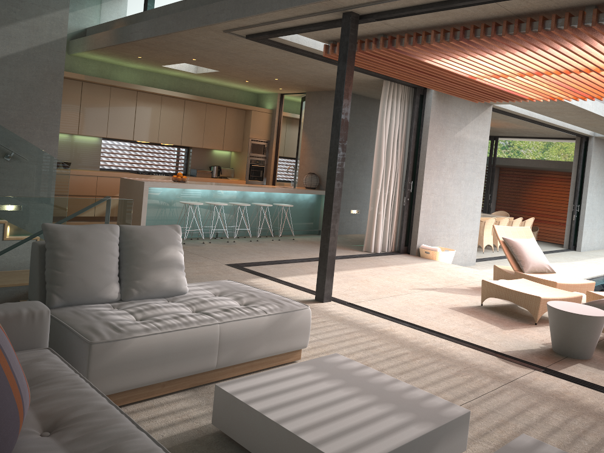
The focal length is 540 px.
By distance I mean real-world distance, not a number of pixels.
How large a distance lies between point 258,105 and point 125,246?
9420 millimetres

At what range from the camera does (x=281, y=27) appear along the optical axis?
6.08 metres

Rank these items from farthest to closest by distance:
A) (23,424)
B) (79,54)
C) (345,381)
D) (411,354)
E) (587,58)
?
(79,54) > (587,58) > (411,354) > (345,381) > (23,424)

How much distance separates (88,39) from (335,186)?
19.3 ft

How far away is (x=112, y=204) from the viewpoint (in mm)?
4122

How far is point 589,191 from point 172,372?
15109mm

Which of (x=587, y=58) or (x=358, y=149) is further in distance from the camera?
(x=358, y=149)

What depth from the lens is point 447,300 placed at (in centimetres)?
626

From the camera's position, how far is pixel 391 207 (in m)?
9.42

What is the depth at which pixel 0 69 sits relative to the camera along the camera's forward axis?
6.44 m

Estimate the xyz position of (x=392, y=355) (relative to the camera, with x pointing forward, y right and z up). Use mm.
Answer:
(4173, 688, -976)

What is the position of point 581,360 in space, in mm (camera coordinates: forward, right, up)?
(4571, 2323, -1108)

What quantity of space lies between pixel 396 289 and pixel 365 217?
5.30 m

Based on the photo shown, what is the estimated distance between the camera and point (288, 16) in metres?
5.59

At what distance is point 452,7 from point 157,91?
6.84m

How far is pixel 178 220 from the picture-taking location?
871 cm

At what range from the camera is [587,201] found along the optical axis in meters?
15.1

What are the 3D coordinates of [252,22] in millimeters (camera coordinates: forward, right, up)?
(5980, -563, 2337)

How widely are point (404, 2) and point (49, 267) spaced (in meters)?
3.69

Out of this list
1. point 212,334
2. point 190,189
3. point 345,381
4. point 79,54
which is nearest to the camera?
point 345,381

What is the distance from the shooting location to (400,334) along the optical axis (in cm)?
472

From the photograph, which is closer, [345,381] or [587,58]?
[345,381]

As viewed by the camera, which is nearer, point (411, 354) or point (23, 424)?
point (23, 424)
